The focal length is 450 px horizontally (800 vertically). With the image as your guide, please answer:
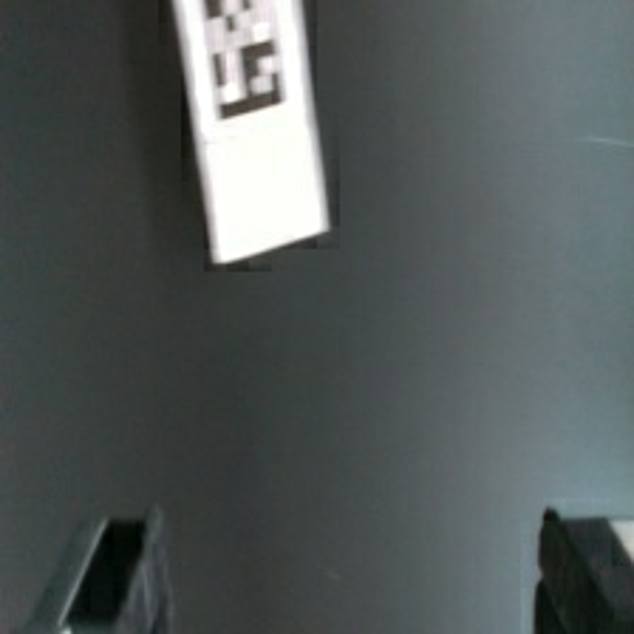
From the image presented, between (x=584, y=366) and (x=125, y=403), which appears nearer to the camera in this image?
(x=125, y=403)

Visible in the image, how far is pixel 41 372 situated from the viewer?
0.470 feet

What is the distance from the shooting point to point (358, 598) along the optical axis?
160 millimetres

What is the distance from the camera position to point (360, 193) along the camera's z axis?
15.4cm

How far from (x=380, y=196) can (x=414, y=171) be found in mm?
13

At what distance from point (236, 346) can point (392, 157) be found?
2.54 inches

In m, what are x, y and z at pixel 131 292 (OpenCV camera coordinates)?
(-0.061, -0.003, 0.145)

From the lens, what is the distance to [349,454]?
0.159 m

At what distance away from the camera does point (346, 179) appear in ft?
0.503

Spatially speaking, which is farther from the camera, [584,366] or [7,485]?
[584,366]

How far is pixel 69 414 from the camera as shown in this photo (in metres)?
0.146

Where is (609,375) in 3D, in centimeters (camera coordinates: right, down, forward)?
(10.9, 1.3, 16.9)

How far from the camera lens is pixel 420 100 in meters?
0.153

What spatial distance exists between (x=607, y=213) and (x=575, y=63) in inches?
1.31

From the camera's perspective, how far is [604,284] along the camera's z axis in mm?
167

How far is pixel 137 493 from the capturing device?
0.150 m

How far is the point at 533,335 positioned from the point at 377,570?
0.245 feet

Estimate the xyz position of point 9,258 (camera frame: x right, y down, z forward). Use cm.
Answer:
(-9.7, -0.9, 14.0)

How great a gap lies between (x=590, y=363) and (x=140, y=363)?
0.530 ft

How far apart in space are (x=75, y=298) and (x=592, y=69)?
0.184 meters

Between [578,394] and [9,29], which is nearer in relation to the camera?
[9,29]
